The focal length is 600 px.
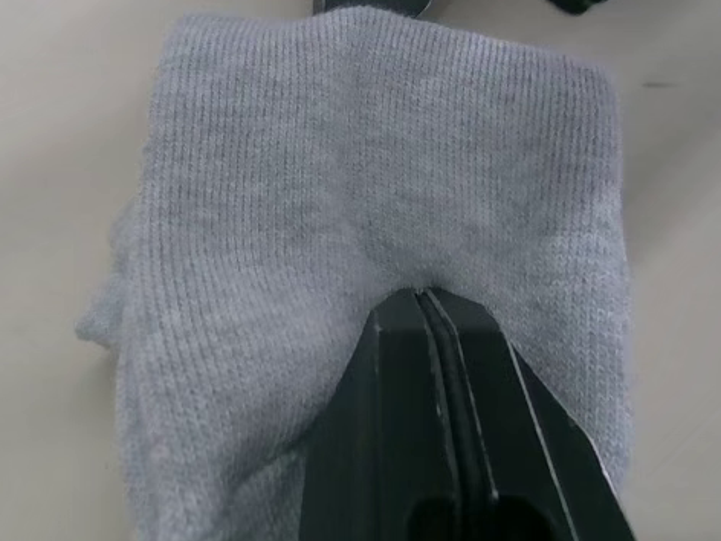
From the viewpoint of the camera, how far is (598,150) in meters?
0.091

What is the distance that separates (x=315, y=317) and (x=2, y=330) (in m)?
0.054

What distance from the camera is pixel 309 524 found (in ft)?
0.195

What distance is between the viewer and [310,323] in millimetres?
86

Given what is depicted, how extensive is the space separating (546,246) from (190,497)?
0.062 meters

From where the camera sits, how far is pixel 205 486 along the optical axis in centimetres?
7.0

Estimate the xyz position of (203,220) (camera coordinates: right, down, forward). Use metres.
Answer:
(-0.023, -0.007, 0.089)

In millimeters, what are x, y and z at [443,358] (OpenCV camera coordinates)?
(10, 10, 70)

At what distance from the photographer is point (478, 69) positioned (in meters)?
0.098

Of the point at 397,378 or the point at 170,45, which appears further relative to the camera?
the point at 170,45

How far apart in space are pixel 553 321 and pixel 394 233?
2.8cm

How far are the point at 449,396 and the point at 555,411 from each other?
0.012 m

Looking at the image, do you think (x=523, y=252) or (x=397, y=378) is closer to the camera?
(x=397, y=378)

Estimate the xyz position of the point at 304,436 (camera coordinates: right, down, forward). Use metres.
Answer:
(-0.007, 0.020, 0.074)

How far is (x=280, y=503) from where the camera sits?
0.070m

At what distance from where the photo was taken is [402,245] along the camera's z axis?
9.9cm

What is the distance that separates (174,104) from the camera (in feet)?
0.292

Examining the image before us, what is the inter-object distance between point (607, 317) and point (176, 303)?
0.202 feet

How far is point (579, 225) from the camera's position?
3.62 inches

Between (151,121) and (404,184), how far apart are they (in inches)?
1.58
